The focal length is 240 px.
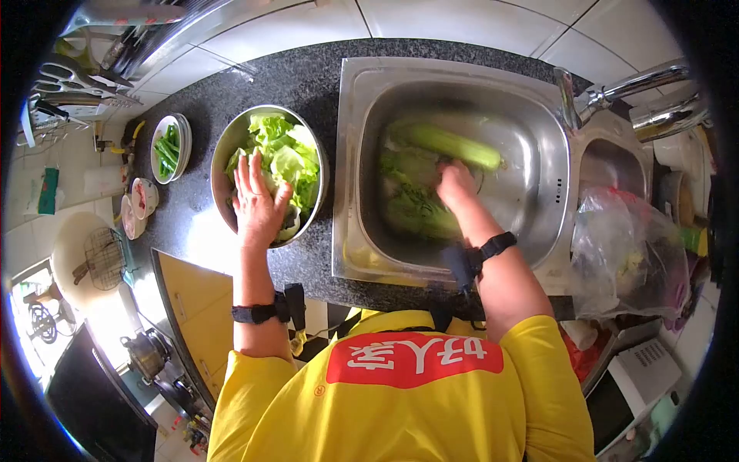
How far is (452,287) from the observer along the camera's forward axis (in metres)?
0.40

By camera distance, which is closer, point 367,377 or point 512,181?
point 367,377

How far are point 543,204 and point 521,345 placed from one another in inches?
12.95

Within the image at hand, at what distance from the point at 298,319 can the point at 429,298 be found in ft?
0.76

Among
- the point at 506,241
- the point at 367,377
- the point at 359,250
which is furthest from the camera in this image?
the point at 359,250

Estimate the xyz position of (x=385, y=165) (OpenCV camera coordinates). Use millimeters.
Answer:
(40, -130, 474)

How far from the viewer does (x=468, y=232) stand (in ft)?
1.13

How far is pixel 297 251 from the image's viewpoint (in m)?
0.44

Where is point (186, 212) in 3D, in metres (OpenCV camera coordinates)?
(-0.488, -0.046, 0.507)

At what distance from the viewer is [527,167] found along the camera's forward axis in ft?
1.38

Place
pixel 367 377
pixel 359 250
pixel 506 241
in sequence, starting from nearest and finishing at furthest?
pixel 367 377
pixel 506 241
pixel 359 250

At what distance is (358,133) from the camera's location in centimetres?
36.6

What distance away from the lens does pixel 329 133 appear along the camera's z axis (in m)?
0.38

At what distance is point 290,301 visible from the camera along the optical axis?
328mm

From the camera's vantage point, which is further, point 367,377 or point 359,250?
point 359,250

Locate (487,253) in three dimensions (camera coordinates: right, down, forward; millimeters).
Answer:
(169, 34, 299)

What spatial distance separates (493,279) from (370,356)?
0.621ft

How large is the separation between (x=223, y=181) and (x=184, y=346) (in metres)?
0.91

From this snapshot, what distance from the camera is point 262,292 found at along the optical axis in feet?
1.00

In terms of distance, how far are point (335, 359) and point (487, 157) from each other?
45.2cm

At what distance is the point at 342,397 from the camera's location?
179mm

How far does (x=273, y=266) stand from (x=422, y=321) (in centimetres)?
31.4
